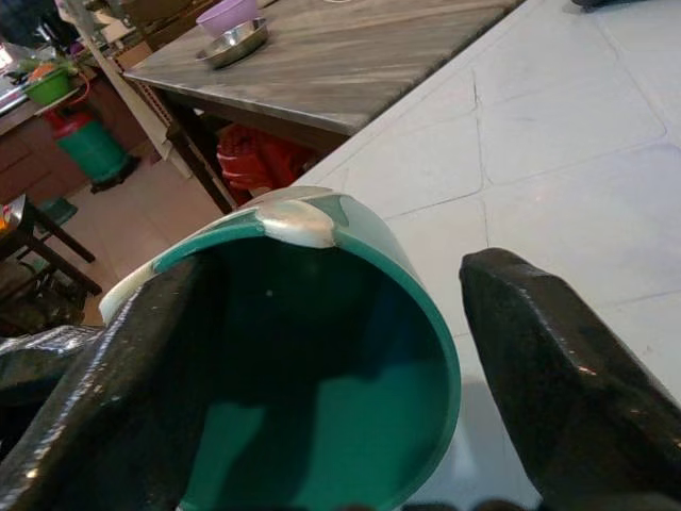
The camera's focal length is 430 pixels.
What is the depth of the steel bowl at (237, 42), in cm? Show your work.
True size ~ 15.8 cm
Opposite edges: (201, 61), (266, 28)
Size in pixels = sqrt((266 - 201)**2 + (61 - 28)**2) = 73 px
Distance from the camera = focal length * true size / size in pixels = 430 * 15.8 / 73 = 93.1 cm
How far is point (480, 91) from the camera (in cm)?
40.6
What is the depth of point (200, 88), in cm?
86.4
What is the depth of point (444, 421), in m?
0.09
